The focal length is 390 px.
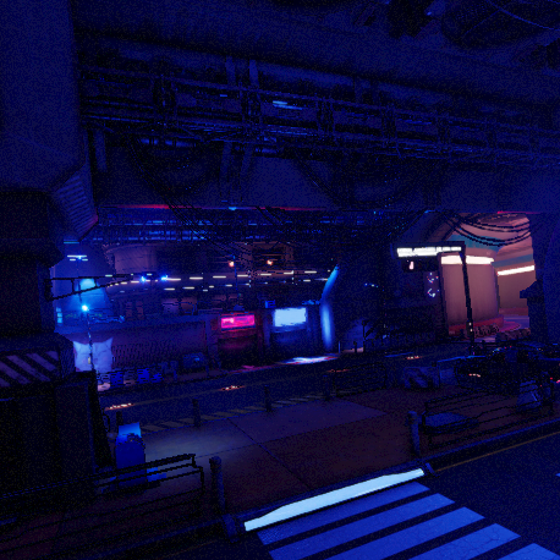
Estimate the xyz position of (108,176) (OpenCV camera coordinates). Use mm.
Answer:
(-5969, -3523, 14095)

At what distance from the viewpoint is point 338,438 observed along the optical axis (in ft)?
37.4

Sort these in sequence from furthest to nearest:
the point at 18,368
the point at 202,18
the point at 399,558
the point at 202,18 → the point at 18,368 → the point at 399,558

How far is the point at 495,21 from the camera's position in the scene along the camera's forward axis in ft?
38.6

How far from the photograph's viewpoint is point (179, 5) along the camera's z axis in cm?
1157

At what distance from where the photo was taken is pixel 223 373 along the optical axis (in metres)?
29.0

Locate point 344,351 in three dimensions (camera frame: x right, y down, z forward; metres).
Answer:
(6.01, 6.81, 35.95)

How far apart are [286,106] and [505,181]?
13.9 meters

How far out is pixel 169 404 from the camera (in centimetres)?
2035

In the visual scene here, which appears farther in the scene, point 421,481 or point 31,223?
point 31,223

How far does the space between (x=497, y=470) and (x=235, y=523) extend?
6.04m

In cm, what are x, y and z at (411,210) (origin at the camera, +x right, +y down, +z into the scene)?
(638, -325, 1912)

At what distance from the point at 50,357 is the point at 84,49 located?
8.90 m

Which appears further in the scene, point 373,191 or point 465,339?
point 465,339

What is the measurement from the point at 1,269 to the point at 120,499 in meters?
6.22

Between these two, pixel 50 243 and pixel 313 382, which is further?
pixel 313 382

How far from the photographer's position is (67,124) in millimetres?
9904

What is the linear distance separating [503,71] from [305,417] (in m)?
15.8

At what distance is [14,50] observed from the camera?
29.3ft

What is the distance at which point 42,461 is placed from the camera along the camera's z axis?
28.4 feet

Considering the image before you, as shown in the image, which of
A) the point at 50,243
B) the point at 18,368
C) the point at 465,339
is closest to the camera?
the point at 18,368

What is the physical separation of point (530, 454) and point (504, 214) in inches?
1307

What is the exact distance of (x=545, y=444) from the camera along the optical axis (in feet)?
32.0
